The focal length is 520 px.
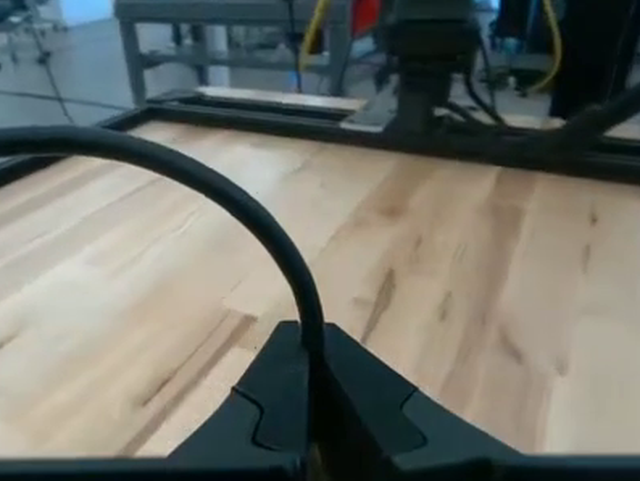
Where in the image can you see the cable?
(142,146)

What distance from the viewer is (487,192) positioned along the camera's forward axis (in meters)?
0.503

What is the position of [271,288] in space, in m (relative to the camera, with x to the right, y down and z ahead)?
(-0.035, 0.034, 0.367)

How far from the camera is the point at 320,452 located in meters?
0.089

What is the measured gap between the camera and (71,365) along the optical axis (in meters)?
0.294

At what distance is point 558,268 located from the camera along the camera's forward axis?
39.2cm

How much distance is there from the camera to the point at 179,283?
370mm

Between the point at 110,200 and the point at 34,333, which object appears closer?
the point at 34,333

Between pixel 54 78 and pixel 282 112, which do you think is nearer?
pixel 282 112

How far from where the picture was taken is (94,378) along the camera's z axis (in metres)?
0.287

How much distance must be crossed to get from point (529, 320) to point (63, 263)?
1.108 feet

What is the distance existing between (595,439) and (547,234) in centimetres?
20.4

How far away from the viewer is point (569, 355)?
0.312m

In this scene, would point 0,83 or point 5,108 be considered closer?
point 5,108

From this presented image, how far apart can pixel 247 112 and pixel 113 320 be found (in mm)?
406

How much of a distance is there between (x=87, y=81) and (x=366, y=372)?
4073mm

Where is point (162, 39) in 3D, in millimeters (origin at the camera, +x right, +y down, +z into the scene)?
(-909, -1149, 2933)

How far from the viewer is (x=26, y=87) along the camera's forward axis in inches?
142.85
